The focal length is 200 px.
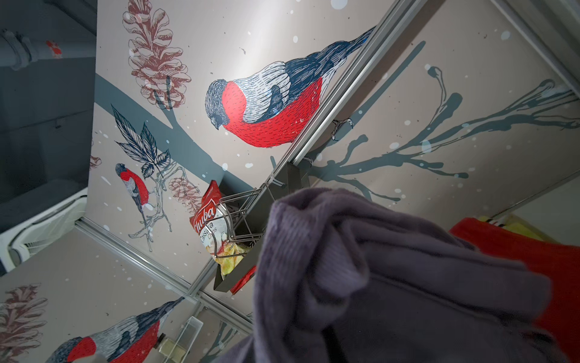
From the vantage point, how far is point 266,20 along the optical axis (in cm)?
39.3

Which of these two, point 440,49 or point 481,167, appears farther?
point 481,167

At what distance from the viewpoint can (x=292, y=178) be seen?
1.401 ft

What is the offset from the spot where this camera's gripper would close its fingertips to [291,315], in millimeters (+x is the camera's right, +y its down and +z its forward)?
(0, -6, -23)

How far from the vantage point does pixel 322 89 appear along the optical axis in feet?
1.421

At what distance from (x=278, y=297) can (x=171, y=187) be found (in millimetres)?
717

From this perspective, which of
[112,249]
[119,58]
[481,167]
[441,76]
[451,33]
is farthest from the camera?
[112,249]

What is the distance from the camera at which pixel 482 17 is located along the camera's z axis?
0.330m

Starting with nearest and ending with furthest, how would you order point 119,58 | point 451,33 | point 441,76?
point 451,33 → point 441,76 → point 119,58

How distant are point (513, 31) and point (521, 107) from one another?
0.127m

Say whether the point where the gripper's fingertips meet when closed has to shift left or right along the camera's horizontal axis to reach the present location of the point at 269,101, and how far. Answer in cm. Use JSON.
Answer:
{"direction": "left", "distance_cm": 5.1}

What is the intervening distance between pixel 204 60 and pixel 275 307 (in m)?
0.520

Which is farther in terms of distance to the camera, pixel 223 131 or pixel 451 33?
pixel 223 131

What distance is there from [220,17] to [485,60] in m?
0.497

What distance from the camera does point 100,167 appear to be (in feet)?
2.258

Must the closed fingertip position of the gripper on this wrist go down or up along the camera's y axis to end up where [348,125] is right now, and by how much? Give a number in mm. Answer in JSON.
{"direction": "up", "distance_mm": 164}

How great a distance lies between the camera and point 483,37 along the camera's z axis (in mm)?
342

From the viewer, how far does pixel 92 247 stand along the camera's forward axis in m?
0.819

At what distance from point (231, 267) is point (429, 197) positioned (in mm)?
518

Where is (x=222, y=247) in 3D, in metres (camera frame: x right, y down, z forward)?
(-0.181, 0.167, 0.535)

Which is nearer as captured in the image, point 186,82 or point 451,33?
point 451,33

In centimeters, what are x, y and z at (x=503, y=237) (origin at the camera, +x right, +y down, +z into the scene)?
(27.8, 7.2, 26.6)

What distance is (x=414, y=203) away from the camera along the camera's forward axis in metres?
0.509

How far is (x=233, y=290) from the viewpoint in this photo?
0.566 metres

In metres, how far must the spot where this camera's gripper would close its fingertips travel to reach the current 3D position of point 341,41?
0.420

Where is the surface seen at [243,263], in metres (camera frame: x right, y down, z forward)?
(-0.112, 0.183, 0.477)

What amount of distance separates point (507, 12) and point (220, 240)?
666mm
